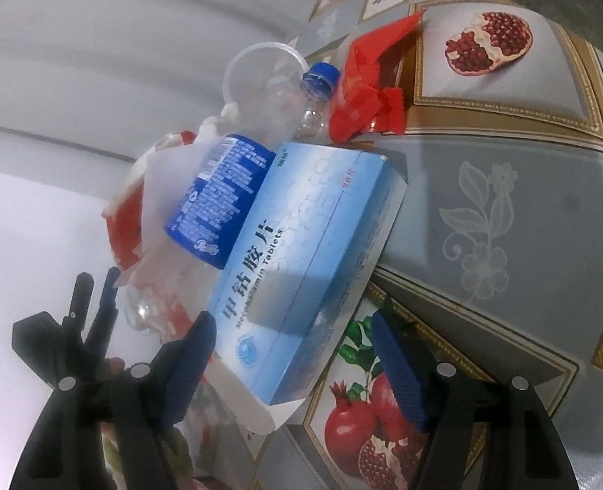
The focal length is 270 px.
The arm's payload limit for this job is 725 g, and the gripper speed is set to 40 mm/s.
**Question:** Estimate depth: the surface at (295, 333). In cm, please.
**Answer:** Around 12.6 cm.

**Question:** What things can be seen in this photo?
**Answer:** A light blue tablet box, a blue can, a clear bottle with a blue cap, red wrappers and a patterned table covering are in view.

**Question:** Quick one: depth of the light blue tablet box located at (310, 244) in cm?
**Answer:** Around 13.1 cm.

**Question:** I need the actual distance from the surface at (490, 148) to the light blue tablet box located at (310, 244), not the on-screen one. In cm, please.
**Answer:** Around 10.1 cm.

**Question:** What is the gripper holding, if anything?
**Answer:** Nothing

**Question:** depth from camera for the red wrapper located at (368, 88)
In cm, please.
**Answer:** Around 14.2 cm.

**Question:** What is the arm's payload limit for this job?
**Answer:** The arm's payload limit is 725 g.

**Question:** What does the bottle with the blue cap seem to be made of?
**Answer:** It seems to be made of clear plastic.

